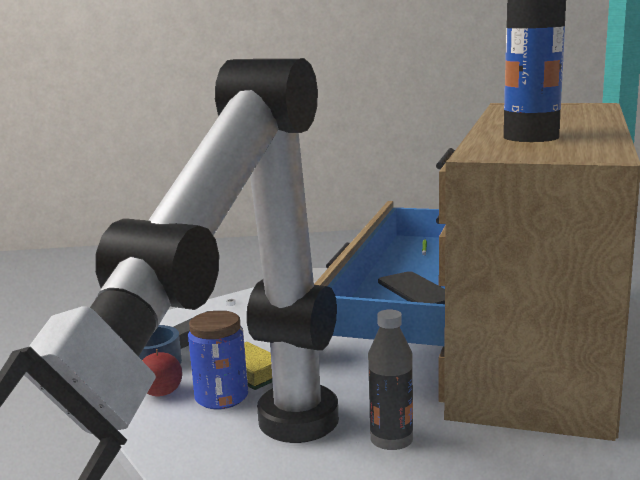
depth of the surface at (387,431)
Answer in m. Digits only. 0.98
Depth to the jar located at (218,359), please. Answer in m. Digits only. 1.08
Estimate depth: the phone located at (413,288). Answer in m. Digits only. 1.22
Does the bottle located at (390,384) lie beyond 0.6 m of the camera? Yes
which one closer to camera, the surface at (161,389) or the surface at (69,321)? surface at (69,321)
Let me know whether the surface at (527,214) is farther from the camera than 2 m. No
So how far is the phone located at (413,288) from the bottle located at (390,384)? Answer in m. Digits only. 0.29
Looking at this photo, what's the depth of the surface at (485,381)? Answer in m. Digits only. 1.02
